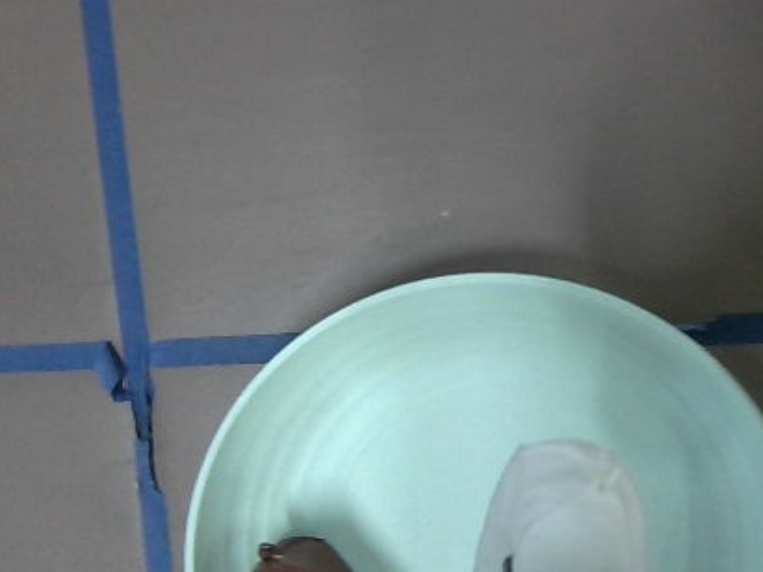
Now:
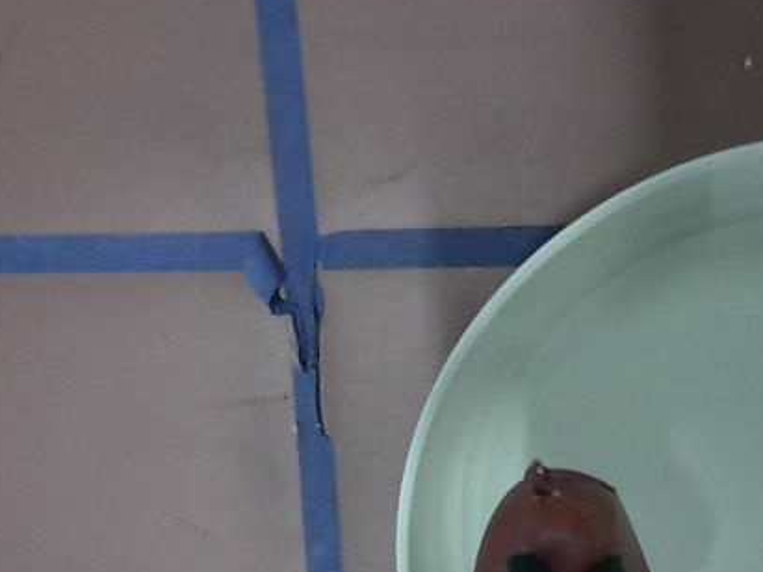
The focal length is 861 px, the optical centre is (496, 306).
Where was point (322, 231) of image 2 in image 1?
[151, 340]
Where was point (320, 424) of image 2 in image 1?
[154, 481]
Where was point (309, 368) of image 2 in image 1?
[144, 440]
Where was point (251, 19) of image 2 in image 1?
[98, 193]
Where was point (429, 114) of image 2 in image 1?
[223, 256]
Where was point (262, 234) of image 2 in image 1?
[109, 343]
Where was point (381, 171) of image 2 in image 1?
[191, 297]
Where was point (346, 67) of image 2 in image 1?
[164, 225]
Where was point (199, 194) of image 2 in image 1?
[65, 314]
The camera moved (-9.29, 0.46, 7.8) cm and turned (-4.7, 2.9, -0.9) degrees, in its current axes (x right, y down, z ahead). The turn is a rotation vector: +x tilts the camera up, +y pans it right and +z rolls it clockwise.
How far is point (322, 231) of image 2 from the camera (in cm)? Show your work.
Match in image 1: (151, 340)
Lens distortion: small
With the camera's turn undone = (151, 340) rotated by (4.7, -2.9, 0.9) degrees = (99, 263)
Parallax in x = 99 - 322 = -223 px
Pixels from centre = 99 - 496 = -397 px
Depth = (focal length * move right - pixels from centre * move ahead) / parallax = (861 * (-9.29) - (-397) * 7.8) / (-223) = (-7998.69 - (-3096.6)) / (-223) = -4902.09 / (-223) = 22.0 cm
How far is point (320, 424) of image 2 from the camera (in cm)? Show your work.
Match in image 1: (154, 481)
Lens distortion: small
With the camera's turn undone = (154, 481) rotated by (4.7, -2.9, 0.9) degrees = (105, 406)
Parallax in x = 105 - 320 = -215 px
Pixels from centre = 105 - 496 = -391 px
Depth = (focal length * move right - pixels from centre * move ahead) / parallax = (861 * (-9.29) - (-391) * 7.8) / (-215) = (-7998.69 - (-3049.8)) / (-215) = -4948.89 / (-215) = 23.0 cm
